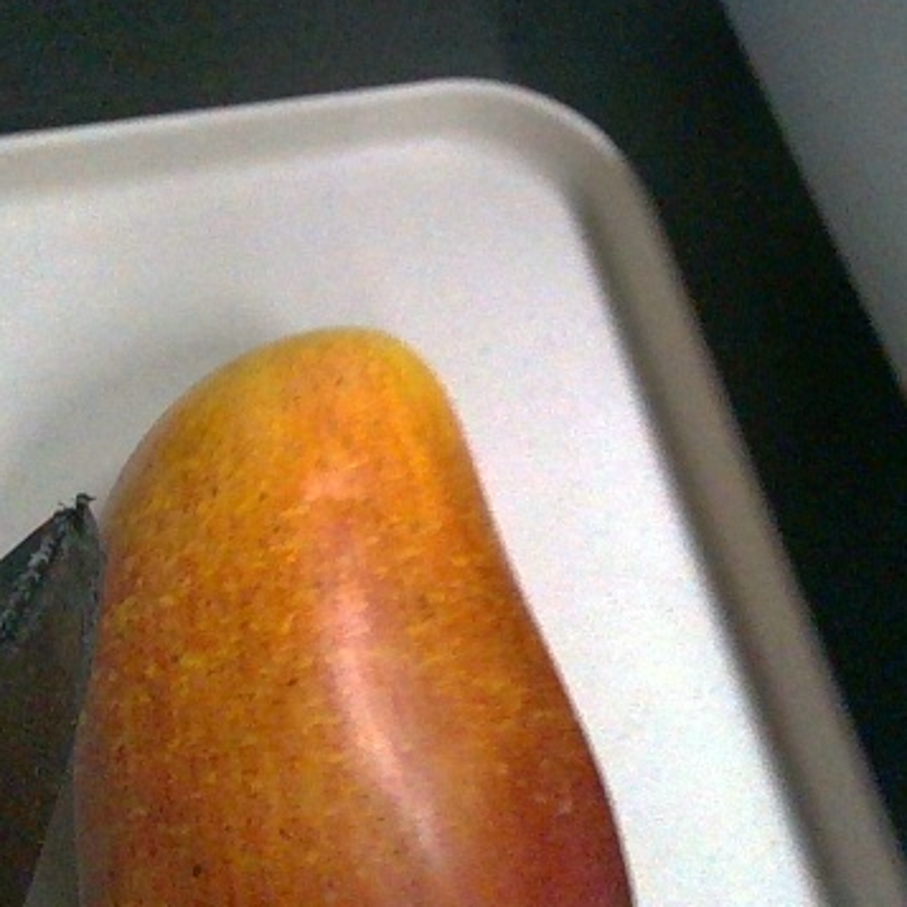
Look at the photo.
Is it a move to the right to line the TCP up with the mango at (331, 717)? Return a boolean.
false
